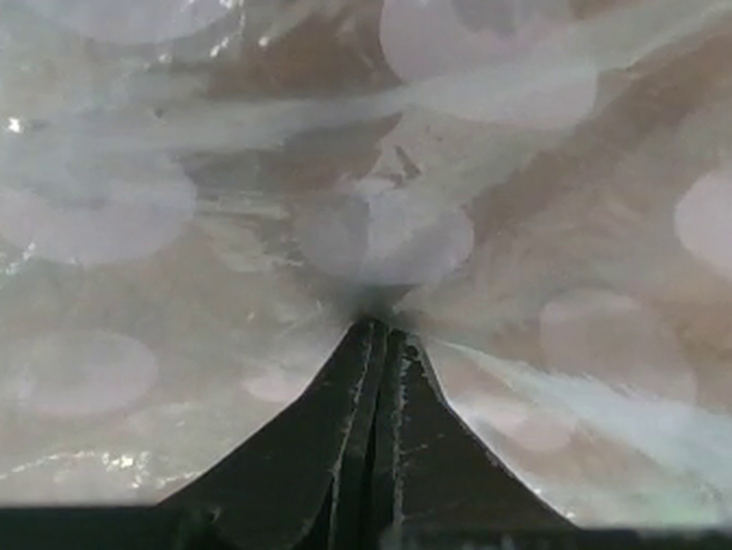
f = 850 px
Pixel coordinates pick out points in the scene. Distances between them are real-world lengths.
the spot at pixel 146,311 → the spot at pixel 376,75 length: 6 cm
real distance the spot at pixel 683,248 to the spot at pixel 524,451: 5 cm
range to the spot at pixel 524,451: 16 cm
